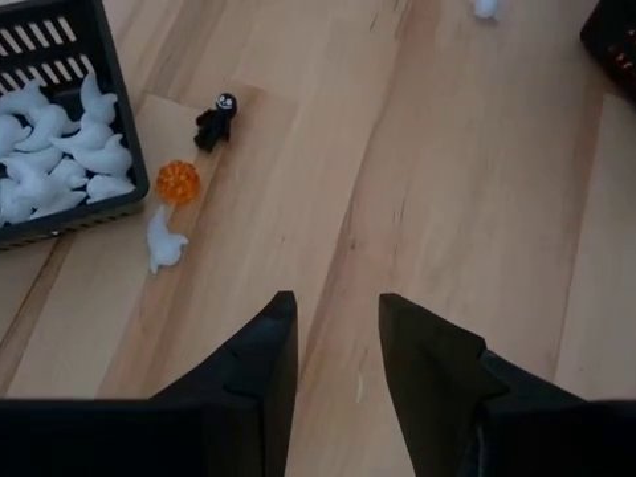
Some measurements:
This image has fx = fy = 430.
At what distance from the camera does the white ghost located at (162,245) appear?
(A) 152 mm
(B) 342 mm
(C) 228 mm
C

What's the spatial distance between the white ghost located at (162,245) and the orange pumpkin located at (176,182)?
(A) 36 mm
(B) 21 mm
A

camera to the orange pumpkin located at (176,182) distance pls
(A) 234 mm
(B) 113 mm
A

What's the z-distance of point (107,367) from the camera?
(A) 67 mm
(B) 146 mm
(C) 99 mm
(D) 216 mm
D

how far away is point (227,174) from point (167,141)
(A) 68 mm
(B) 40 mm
B

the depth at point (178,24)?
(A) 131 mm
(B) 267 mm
B

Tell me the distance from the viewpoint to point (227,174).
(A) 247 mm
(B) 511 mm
A

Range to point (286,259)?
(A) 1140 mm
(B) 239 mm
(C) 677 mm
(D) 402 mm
B

